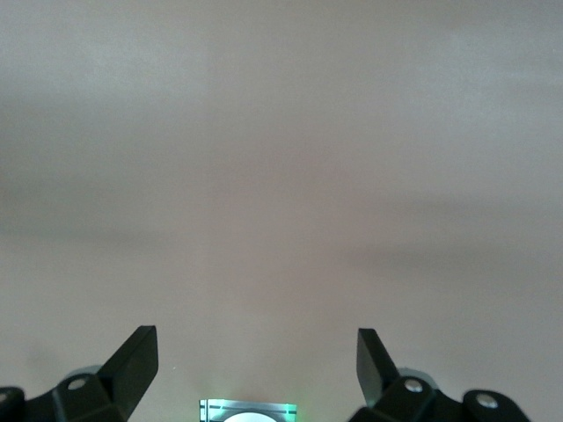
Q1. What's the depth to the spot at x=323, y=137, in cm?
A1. ~53.9 cm

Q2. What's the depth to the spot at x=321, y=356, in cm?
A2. ~64.5 cm

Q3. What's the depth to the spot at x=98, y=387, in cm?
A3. ~10.8 cm

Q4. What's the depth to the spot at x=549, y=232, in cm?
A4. ~57.2 cm

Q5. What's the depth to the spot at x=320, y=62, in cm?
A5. ~51.0 cm

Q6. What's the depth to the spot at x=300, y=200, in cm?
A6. ~56.6 cm

